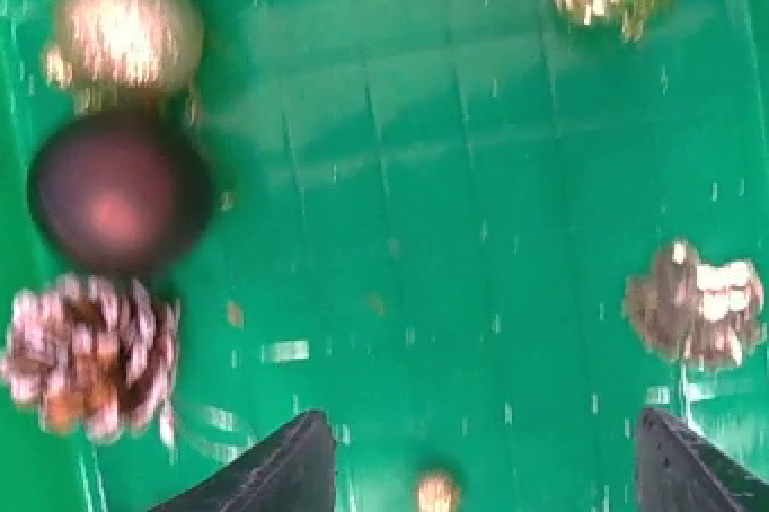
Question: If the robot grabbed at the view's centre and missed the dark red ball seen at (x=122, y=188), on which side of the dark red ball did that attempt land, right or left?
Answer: right

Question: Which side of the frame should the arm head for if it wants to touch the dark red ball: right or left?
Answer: left

